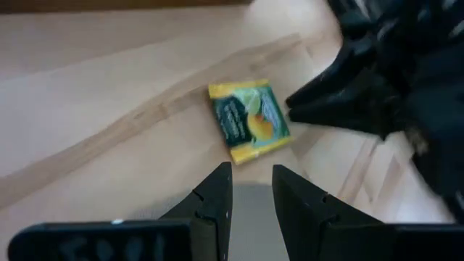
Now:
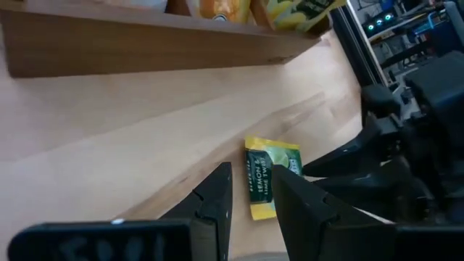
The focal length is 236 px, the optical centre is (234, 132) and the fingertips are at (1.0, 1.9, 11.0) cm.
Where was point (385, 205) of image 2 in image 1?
[361, 117]
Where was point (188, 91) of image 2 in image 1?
[138, 32]
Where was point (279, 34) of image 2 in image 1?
out of view
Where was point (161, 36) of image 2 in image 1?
out of view
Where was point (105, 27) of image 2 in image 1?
out of view
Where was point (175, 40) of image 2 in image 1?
out of view
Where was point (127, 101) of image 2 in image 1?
[70, 41]
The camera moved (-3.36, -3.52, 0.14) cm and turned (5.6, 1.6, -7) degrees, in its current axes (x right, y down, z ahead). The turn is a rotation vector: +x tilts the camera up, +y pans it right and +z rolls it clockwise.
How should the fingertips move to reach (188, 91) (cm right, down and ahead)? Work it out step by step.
Same point in image 1: (138, 32)
Lens distortion: small
Without the rotation = (138, 32) rotated by (-5.6, -1.6, 7) degrees = (145, 46)
Disparity in y = 46 - 91 = -45 px
Pixels from centre = 46 - 132 = -86 px
Depth = (focal length * move down - pixels from centre * move ahead) / disparity = (236 * (-3.52) - (-86) * 0.14) / (-45) = (-830.72 - (-12.04)) / (-45) = -818.68 / (-45) = 18.2 cm
Right of the camera = (x - centre x) * depth / focal length = (188 - 234) * 18.2 / 236 = -3.5 cm
Down from the camera = (y - centre y) * depth / focal length = (91 - 132) * 18.2 / 236 = -3.2 cm
From the fingertips = (right, down, depth) - fingertips = (-3.5, -3.2, 18.2) - (1.0, 1.9, 11.0) = (-4.5, -5.1, 7.2) cm
If I closed now, would that point be between the fingertips? no
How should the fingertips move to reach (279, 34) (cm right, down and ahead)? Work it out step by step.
Same point in image 1: out of view, so can't triangulate
Estimated depth: about 19.8 cm
Right of the camera = (x - centre x) * depth / focal length = (279 - 234) * 19.8 / 236 = 3.8 cm
Down from the camera = (y - centre y) * depth / focal length = (34 - 132) * 19.8 / 236 = -8.2 cm
From the fingertips = (right, down, depth) - fingertips = (3.8, -8.2, 19.8) - (1.0, 1.9, 11.0) = (2.8, -10.1, 8.8) cm
If I closed now, would that point be between the fingertips? no
